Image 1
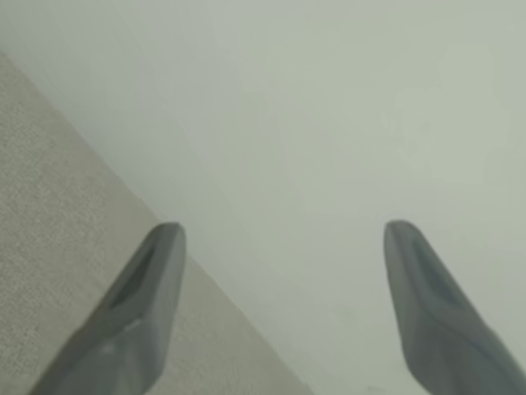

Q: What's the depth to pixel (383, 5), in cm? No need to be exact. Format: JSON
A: {"answer_cm": 55}
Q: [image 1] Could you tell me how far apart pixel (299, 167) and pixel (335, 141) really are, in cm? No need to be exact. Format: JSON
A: {"answer_cm": 6}
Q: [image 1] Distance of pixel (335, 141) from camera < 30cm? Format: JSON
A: {"answer": false}
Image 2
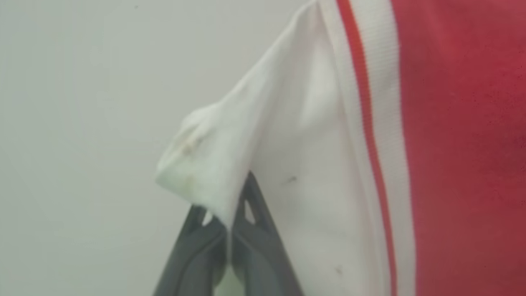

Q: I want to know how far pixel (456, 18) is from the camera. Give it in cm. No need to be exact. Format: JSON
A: {"answer_cm": 16}
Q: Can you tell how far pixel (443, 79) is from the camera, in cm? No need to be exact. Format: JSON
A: {"answer_cm": 16}
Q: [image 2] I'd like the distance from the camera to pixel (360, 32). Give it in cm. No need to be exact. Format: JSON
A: {"answer_cm": 15}
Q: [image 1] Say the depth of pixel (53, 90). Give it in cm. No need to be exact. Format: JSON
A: {"answer_cm": 58}
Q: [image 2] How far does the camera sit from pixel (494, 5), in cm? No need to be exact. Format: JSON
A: {"answer_cm": 17}
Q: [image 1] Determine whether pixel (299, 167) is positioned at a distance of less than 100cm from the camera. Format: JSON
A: {"answer": true}
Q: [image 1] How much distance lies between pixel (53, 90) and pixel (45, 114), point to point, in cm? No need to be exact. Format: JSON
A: {"answer_cm": 20}
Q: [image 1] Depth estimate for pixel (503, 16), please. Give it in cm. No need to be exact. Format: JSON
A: {"answer_cm": 57}
